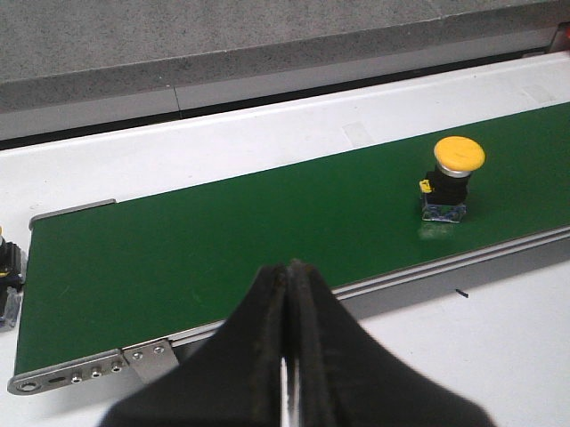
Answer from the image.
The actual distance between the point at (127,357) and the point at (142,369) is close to 1.0 inches.
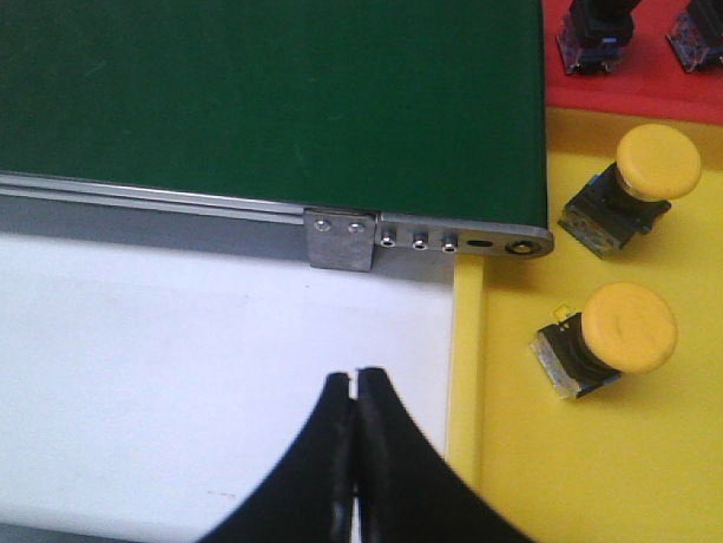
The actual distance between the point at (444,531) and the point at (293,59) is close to 10.2 inches.
